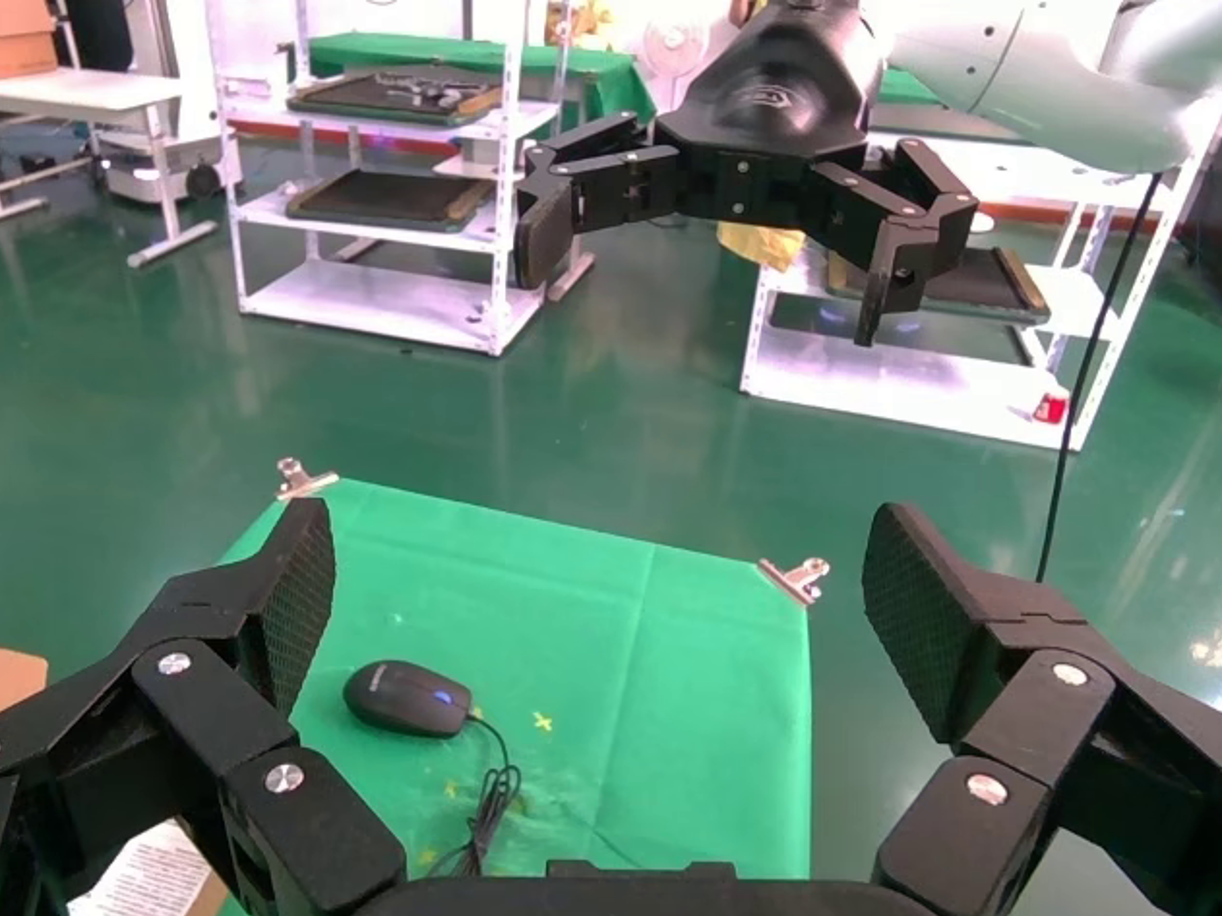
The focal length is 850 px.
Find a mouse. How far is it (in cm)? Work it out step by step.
Location: (411, 702)
Opposite edges: (347, 682), (467, 714)
Span in pixels = sqrt((467 - 347)^2 + (714 - 682)^2) = 124 px
Physical span ≈ 10.7 cm
Depth = focal length * physical span / span in pixels = 850 * 10.7 / 124 = 73.3 cm
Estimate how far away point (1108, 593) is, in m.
2.04
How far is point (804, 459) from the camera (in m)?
2.48
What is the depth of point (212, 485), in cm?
222.3
